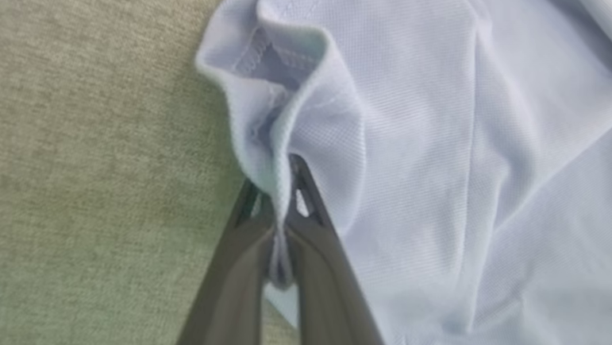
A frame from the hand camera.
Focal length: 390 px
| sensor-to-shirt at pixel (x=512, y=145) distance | 16.9 cm |
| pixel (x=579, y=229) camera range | 20.1 cm |
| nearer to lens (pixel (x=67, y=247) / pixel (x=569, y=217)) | pixel (x=67, y=247) |
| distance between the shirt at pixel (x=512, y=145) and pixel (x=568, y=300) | 8.7 cm |
